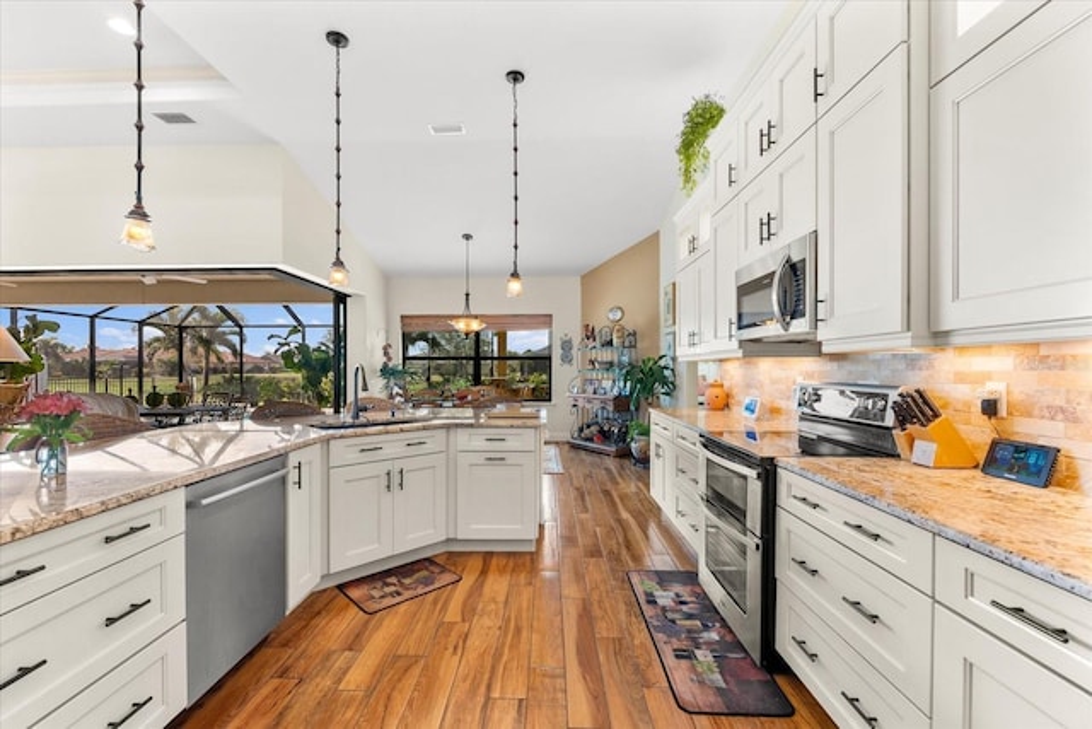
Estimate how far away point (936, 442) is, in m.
1.663
